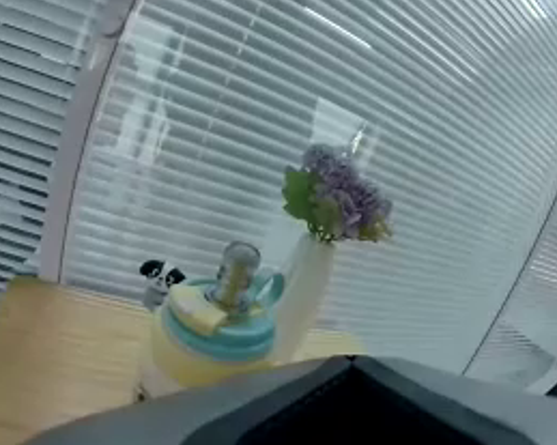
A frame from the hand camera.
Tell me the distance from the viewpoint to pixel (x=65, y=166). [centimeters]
~40.6 centimeters

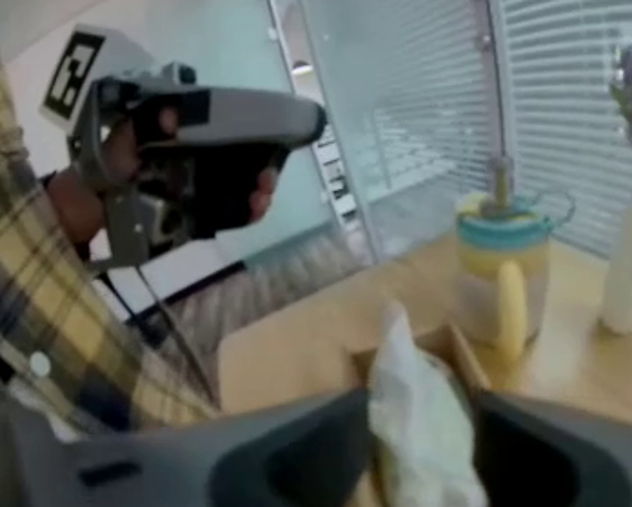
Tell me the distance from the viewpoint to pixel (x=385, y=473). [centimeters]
~15.5 centimeters

